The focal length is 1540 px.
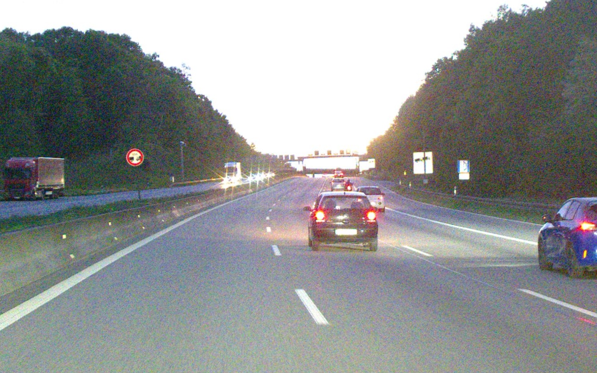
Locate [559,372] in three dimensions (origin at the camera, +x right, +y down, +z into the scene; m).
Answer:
(2.25, 1.59, 13.36)

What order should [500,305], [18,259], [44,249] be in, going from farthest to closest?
[44,249] → [18,259] → [500,305]

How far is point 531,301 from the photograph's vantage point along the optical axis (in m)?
21.5

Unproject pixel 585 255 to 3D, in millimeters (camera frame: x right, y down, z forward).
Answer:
(5001, 1193, 27056)

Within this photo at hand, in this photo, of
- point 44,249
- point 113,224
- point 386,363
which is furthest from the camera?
point 113,224

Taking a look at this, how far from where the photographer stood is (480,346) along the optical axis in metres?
15.4

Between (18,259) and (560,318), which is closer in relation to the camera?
(560,318)

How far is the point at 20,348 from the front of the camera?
14.7 m

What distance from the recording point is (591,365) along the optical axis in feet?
45.2

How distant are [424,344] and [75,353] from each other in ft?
11.5

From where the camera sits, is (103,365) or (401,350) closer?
(103,365)

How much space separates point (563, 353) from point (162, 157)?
53.0 meters

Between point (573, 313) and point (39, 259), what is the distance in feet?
31.5

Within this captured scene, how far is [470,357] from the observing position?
561 inches

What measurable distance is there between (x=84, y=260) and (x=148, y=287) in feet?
22.5

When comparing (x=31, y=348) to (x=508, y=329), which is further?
(x=508, y=329)

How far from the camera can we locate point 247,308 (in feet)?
65.1

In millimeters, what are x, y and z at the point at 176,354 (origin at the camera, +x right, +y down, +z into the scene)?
(-1133, 1556, 14325)

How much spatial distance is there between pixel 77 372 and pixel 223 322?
4940 millimetres

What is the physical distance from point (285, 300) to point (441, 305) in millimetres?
2174

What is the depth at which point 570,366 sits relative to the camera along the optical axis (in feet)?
45.2

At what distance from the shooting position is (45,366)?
1333cm

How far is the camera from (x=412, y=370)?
13.3 meters
